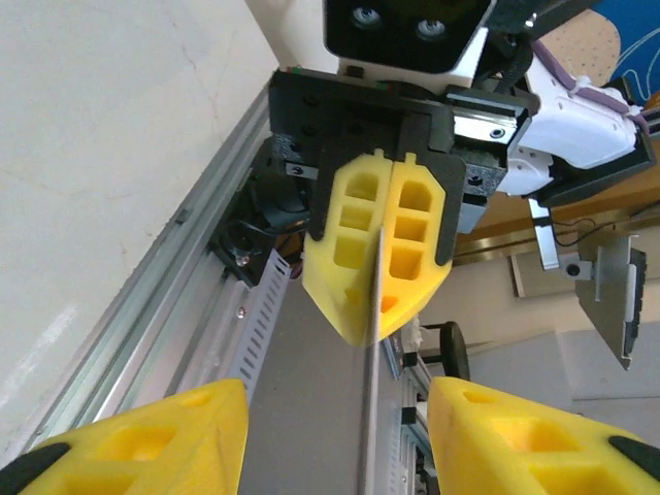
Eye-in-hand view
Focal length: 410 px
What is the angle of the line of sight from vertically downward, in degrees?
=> around 65 degrees
